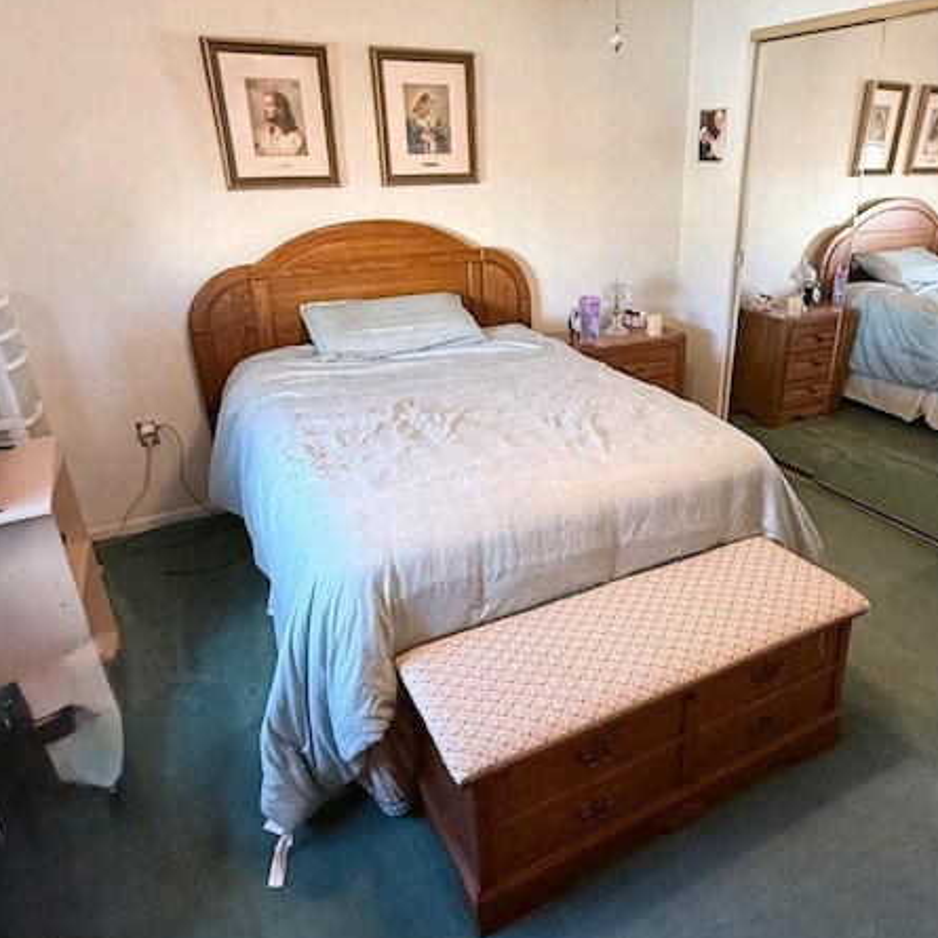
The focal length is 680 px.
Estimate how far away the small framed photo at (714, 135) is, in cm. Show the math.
Edges: (713, 108), (710, 162)
True size ≈ 28.1 cm
Size in the image = √((713 − 710)² + (162 − 108)²) = 54 px
Distance = focal length × true size / size in the image = 680 × 28.1 / 54 = 353.9 cm
